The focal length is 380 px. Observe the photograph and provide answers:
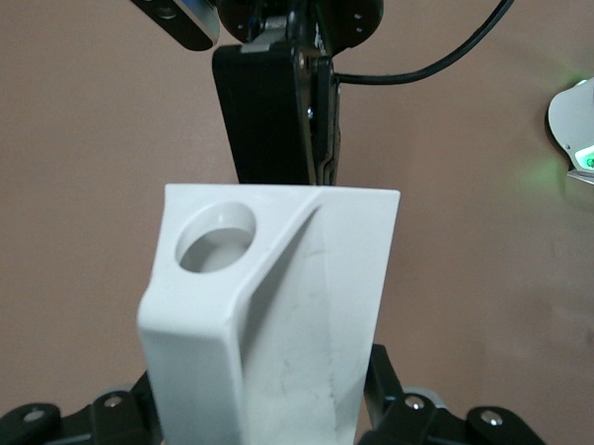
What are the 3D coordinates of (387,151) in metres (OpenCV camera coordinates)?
(0.141, -0.111, 0.601)

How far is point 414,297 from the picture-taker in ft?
1.803

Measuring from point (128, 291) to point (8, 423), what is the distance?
0.405 meters

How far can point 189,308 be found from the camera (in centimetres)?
8.4

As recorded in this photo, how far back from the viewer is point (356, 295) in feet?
0.446

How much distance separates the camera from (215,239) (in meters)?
0.108

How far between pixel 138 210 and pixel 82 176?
0.281 feet

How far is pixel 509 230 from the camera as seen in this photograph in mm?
612

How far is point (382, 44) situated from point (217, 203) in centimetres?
63.7

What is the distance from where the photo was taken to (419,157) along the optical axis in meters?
0.611

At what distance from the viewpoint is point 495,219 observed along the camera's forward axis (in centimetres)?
61.2

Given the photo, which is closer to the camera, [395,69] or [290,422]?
[290,422]

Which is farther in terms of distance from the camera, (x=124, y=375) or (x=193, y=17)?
(x=124, y=375)

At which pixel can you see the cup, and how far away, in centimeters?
(275, 314), 11.9 centimeters

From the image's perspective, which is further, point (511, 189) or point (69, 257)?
point (511, 189)

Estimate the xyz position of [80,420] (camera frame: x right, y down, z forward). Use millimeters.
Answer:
(-61, 56, 106)

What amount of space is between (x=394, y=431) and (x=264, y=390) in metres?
0.045

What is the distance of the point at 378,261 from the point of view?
0.457 feet
